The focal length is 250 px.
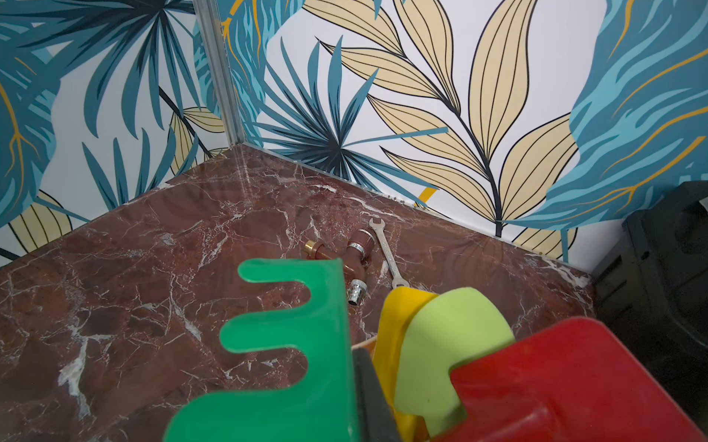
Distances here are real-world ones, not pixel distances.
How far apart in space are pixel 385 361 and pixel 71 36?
0.603 meters

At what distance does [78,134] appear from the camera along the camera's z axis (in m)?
0.406

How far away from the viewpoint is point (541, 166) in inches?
15.77

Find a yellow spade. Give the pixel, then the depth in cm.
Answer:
[393,319], 17.8 cm

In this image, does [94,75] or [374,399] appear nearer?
[374,399]

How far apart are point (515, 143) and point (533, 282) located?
0.669 feet

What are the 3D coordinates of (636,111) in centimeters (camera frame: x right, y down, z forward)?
(35.7, -12.9, 32.5)

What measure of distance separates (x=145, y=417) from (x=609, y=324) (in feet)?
1.743

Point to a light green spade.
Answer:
[448,345]

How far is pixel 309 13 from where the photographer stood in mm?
434

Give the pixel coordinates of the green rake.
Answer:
(290, 341)

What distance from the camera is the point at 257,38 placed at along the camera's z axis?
1.652ft

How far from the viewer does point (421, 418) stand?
183mm

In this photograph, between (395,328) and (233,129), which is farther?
(233,129)

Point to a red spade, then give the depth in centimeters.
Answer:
(568, 380), 13.3 centimeters

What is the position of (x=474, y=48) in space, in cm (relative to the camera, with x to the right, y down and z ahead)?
(17.3, -23.1, 36.2)

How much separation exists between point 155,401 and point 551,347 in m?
0.343

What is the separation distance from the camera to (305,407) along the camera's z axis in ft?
0.212

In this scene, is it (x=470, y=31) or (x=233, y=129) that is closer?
(x=470, y=31)

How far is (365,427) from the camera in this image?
60 millimetres

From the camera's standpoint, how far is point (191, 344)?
28.8cm
